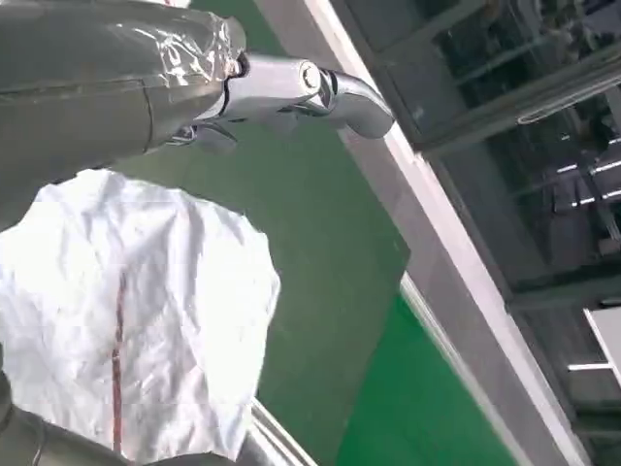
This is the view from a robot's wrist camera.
<question>Determine whether the point at (473, 114) or the point at (522, 270) is closer to the camera.
(A) the point at (473, 114)
(B) the point at (522, 270)</question>
<answer>(A)</answer>
<question>Looking from the camera, how much further away is the point at (589, 279) than the point at (496, 84)?
(A) 0.68 m
(B) 0.10 m
(C) 0.19 m
(D) 0.36 m</question>
<answer>(D)</answer>
<question>Report the depth value at the point at (16, 342).
(A) 0.17 m
(B) 0.25 m
(C) 0.11 m</question>
<answer>(B)</answer>
<question>depth from camera for the point at (376, 72)
(A) 2.52 m
(B) 1.38 m</question>
<answer>(A)</answer>
